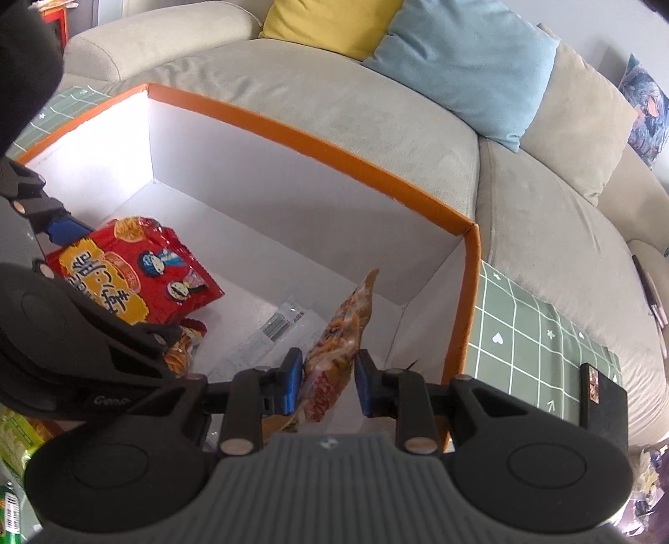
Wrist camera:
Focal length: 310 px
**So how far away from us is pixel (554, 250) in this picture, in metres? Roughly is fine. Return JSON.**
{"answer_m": 0.43}

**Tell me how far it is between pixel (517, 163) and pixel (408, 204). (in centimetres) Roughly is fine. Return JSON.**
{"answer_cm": 57}

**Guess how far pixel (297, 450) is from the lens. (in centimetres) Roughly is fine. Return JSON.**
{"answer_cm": 5}

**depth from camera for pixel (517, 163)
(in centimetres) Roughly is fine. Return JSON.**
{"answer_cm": 58}

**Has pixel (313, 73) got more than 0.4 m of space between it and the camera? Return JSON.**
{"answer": true}

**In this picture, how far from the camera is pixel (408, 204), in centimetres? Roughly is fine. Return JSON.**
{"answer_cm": 20}

